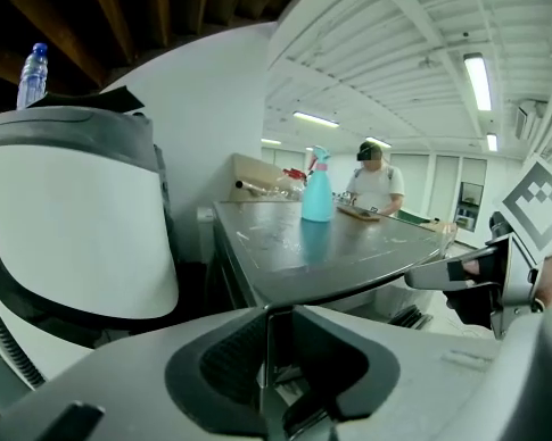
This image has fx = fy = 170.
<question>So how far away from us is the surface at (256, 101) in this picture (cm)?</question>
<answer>Approx. 143.8 centimeters.</answer>
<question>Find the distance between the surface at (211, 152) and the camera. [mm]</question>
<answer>Approx. 1368 millimeters.</answer>
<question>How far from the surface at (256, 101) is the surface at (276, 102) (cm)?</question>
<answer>Approx. 239.5 centimeters.</answer>
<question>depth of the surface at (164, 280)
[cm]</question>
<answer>Approx. 31.0 centimeters.</answer>
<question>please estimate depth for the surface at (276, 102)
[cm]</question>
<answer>Approx. 333.6 centimeters.</answer>
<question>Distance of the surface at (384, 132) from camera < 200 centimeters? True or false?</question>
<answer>False.</answer>
